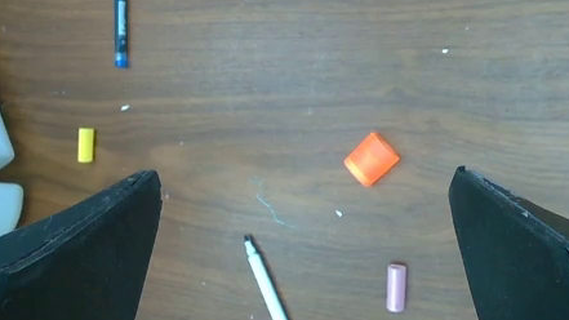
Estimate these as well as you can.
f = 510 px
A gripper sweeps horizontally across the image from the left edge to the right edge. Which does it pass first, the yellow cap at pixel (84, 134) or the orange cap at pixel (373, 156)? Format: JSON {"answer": "the yellow cap"}
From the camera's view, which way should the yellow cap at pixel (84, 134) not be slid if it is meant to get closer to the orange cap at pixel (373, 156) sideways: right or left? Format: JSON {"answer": "left"}
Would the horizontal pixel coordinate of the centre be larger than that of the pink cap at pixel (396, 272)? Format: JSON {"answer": "no"}
